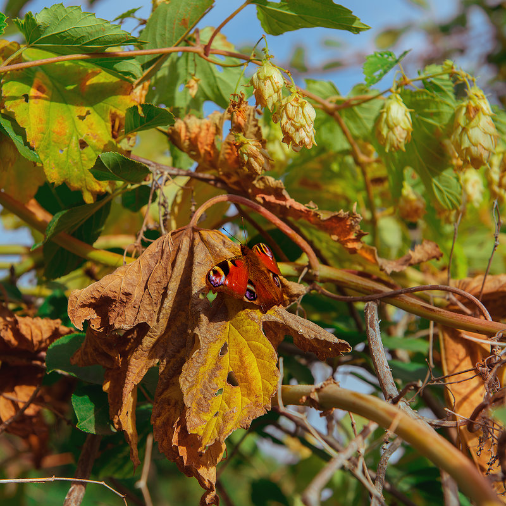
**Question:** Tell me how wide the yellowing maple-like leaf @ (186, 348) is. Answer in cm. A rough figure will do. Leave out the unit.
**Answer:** 11

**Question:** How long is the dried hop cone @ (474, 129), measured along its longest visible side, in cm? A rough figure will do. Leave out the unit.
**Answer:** 5

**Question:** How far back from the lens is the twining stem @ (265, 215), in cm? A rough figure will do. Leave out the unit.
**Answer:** 41

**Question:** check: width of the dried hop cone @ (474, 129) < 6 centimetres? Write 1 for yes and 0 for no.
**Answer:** 1

